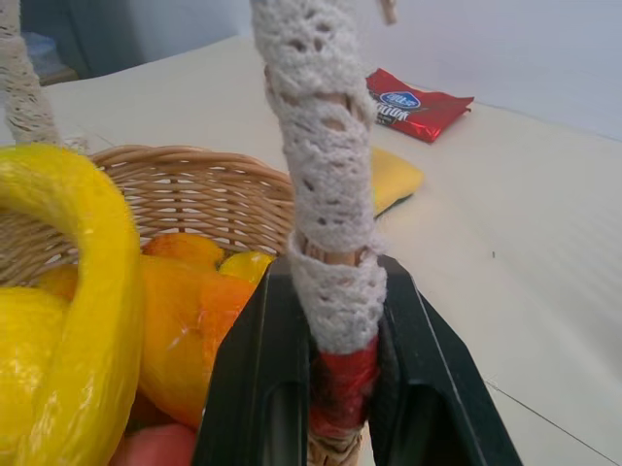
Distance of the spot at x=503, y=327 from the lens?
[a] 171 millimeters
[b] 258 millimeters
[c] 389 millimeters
[b] 258 millimeters
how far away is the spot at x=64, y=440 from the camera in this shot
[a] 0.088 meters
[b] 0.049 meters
[a] 0.088 meters
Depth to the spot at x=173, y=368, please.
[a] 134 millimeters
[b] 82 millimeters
[a] 134 millimeters
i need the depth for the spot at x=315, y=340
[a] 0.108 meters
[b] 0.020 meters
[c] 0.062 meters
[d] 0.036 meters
[c] 0.062 meters
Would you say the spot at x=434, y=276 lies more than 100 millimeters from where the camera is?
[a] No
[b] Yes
[b] Yes
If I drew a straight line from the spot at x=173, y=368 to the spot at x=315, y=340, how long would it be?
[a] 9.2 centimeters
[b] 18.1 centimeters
[a] 9.2 centimeters
